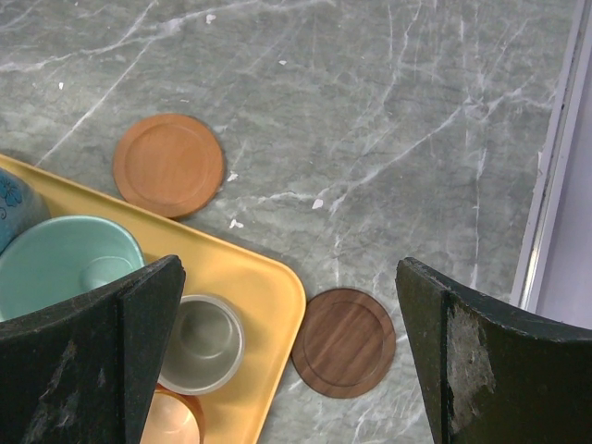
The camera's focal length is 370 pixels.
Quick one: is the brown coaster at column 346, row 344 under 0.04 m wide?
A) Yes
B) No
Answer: B) No
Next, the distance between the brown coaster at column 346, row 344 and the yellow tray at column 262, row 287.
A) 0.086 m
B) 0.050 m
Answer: A) 0.086 m
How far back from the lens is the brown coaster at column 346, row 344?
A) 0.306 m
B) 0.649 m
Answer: A) 0.306 m
